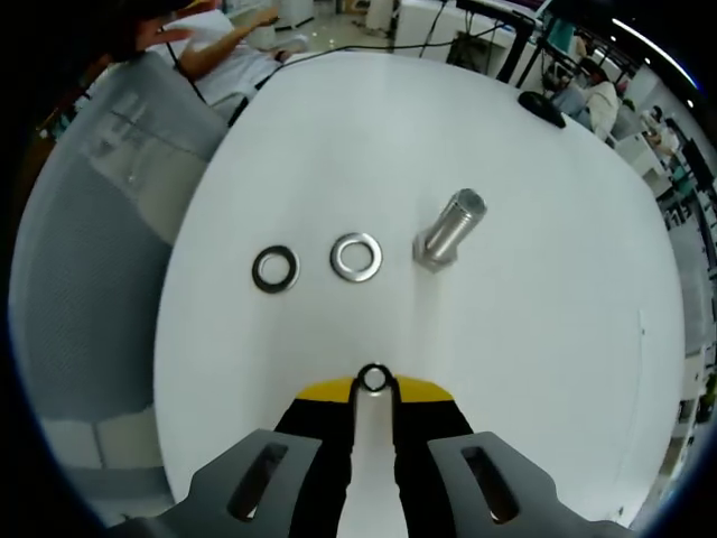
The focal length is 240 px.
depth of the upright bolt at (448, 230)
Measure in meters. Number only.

0.123

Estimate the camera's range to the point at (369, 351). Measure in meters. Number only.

0.145

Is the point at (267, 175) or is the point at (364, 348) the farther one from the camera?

point at (267, 175)

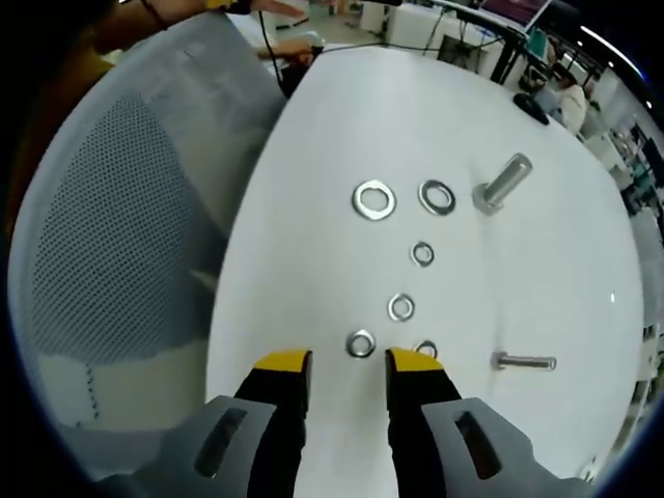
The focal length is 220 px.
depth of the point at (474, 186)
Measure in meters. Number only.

0.180

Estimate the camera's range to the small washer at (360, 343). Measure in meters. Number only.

0.135

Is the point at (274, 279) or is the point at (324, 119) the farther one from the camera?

point at (324, 119)

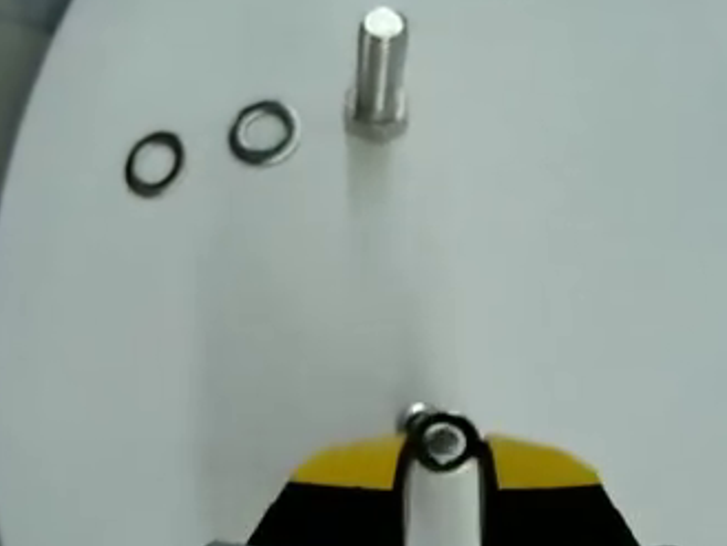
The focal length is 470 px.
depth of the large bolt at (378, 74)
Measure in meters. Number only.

0.176

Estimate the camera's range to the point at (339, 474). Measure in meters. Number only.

0.087

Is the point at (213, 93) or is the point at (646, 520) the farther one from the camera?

point at (213, 93)

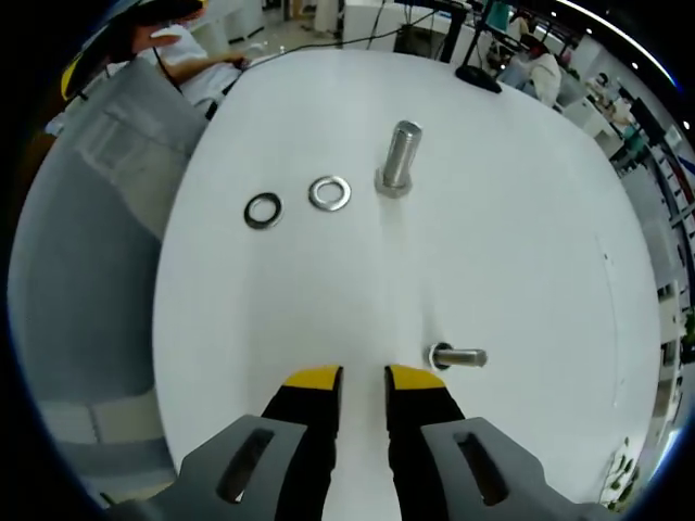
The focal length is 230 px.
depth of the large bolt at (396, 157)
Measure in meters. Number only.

0.153

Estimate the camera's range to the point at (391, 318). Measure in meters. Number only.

0.156

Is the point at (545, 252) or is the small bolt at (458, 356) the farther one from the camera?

point at (545, 252)

